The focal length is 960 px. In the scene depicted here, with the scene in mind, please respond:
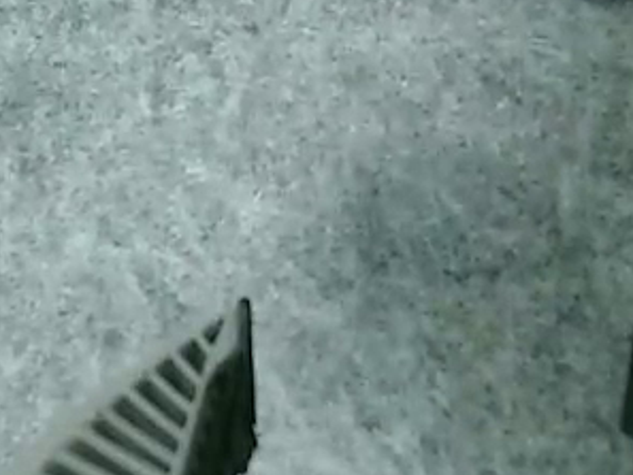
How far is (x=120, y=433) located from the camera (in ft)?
0.323

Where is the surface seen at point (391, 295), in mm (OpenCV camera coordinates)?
(13, 10, 169)

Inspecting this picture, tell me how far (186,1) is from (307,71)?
0.026 m

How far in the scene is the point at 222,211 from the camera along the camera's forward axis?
0.171 m

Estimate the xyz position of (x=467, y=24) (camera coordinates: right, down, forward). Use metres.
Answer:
(0.027, -0.039, 0.171)

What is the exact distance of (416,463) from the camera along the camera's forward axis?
0.549 feet

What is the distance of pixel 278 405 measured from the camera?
169 mm

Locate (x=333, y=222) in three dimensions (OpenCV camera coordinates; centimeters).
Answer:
(0.3, -0.3, 17.0)

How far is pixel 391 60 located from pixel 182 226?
0.048m

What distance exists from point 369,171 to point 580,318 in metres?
0.045

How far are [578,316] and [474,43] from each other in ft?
0.170

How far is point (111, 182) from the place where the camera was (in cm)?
17.2

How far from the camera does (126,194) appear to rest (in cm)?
17.2

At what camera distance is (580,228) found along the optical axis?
0.168 metres

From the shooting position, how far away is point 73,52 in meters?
0.174

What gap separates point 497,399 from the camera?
0.549ft

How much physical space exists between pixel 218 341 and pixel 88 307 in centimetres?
6.4

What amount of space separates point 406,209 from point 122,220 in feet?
0.164
